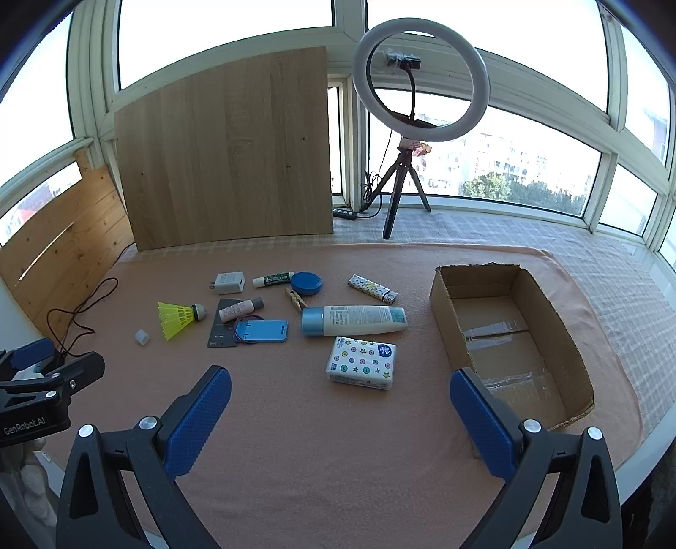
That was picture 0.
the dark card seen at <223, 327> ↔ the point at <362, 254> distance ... 28.5 centimeters
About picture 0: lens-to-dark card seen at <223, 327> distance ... 37.5 centimeters
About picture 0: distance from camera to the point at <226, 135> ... 43.6 centimeters
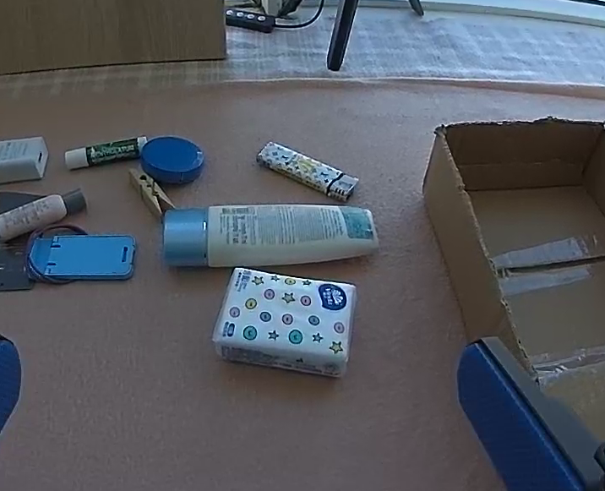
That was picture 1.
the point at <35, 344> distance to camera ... 30.5 centimeters
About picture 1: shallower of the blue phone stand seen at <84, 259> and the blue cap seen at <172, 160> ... The blue phone stand
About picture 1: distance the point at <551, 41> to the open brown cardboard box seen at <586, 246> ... 37.3 centimeters
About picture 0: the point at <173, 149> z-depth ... 44.1 centimeters
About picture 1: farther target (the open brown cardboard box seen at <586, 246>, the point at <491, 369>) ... The open brown cardboard box seen at <586, 246>
